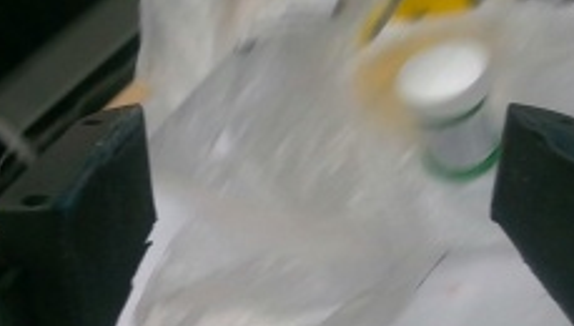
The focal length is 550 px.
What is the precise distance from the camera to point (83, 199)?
0.078 m

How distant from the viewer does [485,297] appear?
0.722ft

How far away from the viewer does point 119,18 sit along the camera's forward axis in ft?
5.704

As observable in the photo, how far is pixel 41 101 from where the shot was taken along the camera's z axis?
163.9cm

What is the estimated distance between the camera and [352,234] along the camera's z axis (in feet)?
0.885

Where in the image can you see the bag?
(292,189)

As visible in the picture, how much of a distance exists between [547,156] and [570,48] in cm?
23.7

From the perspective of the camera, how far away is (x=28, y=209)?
72 millimetres

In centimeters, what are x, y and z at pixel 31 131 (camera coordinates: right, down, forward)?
(-76.9, -9.4, 165.0)

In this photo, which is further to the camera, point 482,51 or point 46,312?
point 482,51

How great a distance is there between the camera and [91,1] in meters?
1.674

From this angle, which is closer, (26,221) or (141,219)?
(26,221)

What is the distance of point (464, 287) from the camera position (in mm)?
227

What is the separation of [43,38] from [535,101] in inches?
63.21

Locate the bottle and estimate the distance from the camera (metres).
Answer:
(452, 109), 0.242 metres

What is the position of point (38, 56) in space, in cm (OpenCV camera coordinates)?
(-72.7, -31.2, 161.2)

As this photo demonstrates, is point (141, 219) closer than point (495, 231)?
Yes
